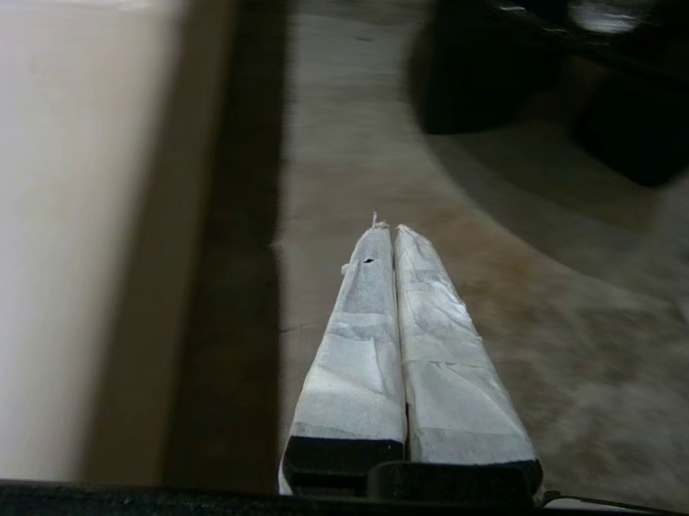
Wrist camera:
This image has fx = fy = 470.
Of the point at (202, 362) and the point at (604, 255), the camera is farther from the point at (604, 255).
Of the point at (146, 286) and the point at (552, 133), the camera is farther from the point at (552, 133).
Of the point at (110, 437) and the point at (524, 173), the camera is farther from the point at (524, 173).
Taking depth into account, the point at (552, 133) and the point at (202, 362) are 92.6 cm apart.
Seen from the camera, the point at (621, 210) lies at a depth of 98.7 cm.
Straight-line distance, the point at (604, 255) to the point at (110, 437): 91.8 cm.
